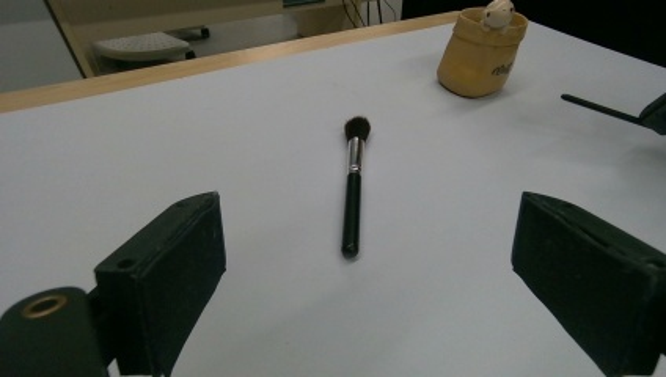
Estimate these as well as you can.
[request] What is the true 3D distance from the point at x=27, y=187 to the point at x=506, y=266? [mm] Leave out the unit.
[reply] 351
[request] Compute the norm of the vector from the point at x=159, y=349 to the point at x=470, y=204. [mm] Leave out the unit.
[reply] 244
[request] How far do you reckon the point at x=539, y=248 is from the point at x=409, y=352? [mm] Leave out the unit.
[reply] 119
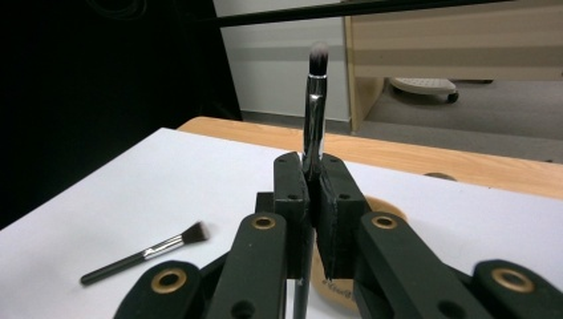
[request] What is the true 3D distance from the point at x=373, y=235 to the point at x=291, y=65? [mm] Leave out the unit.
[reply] 1577
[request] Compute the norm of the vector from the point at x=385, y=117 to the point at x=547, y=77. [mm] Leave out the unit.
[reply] 727
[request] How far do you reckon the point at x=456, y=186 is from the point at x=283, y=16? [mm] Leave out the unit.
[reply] 1011
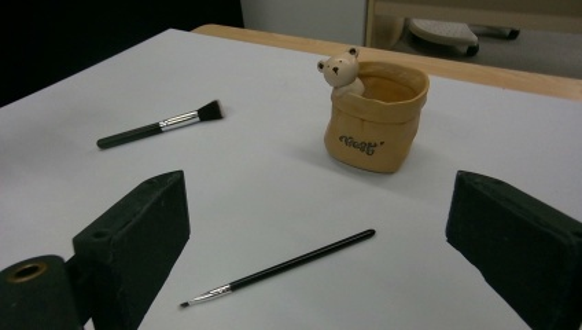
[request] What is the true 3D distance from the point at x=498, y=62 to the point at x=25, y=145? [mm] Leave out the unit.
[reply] 1913
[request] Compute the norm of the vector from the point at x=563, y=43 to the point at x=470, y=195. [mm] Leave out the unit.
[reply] 2210
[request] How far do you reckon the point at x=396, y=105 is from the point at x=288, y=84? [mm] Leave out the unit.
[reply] 213
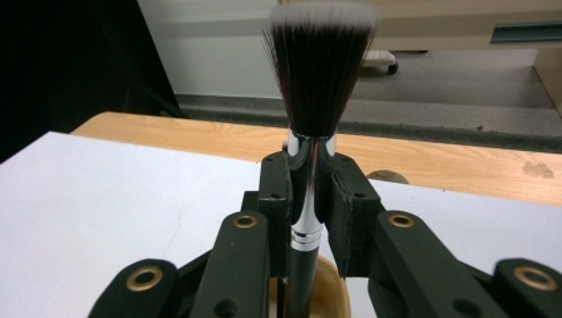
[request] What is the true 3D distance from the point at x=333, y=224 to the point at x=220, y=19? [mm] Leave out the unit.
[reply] 1454
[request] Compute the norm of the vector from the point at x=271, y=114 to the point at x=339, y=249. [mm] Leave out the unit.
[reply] 1489
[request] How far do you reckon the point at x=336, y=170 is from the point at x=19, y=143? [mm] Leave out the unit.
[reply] 1414
